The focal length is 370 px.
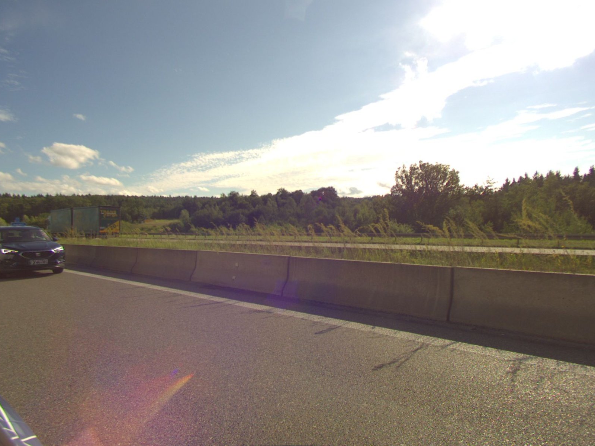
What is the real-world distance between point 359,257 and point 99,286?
6.81m

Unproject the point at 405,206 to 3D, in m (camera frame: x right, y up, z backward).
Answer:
(19.01, 2.93, -65.57)

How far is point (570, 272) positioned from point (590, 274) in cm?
21

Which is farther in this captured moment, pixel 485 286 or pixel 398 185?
pixel 398 185

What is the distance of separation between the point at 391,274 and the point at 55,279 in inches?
399

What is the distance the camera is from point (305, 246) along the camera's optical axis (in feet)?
33.0

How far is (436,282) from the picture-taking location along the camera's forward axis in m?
6.09

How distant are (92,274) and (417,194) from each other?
58816mm

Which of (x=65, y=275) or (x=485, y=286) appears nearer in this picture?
(x=485, y=286)

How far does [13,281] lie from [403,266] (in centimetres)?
1109

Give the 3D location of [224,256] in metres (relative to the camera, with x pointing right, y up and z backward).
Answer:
(-1.90, -0.85, -9.63)

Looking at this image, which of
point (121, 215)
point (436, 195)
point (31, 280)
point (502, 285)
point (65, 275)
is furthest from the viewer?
point (436, 195)

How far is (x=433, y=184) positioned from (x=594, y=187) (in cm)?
2258

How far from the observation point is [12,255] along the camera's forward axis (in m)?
11.9

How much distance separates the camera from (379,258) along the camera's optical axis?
722 cm

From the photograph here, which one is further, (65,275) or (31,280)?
(65,275)

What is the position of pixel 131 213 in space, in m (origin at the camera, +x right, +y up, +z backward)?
(-19.42, 1.15, -43.28)

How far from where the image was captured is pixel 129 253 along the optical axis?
42.7ft

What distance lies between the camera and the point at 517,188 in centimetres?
6157

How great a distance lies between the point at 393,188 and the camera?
72916mm

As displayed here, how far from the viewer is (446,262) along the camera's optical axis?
6.56 meters

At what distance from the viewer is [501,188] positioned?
70.6m

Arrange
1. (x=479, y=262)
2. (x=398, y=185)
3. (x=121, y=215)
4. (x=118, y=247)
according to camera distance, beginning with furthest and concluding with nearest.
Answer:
(x=398, y=185), (x=121, y=215), (x=118, y=247), (x=479, y=262)
